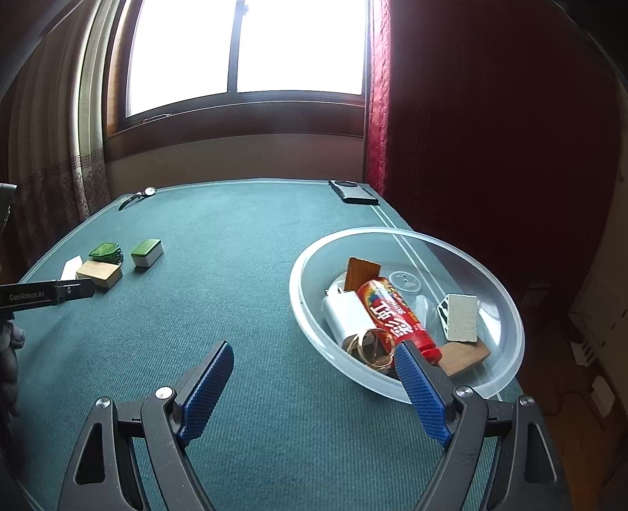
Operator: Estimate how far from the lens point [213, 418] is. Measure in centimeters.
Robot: approximately 13.0 cm
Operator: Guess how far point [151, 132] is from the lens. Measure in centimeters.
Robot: approximately 61.1 cm
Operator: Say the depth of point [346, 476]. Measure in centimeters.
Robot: approximately 10.6 cm
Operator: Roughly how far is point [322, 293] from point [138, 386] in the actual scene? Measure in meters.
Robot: approximately 0.187 m
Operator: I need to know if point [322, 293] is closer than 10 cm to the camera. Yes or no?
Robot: no
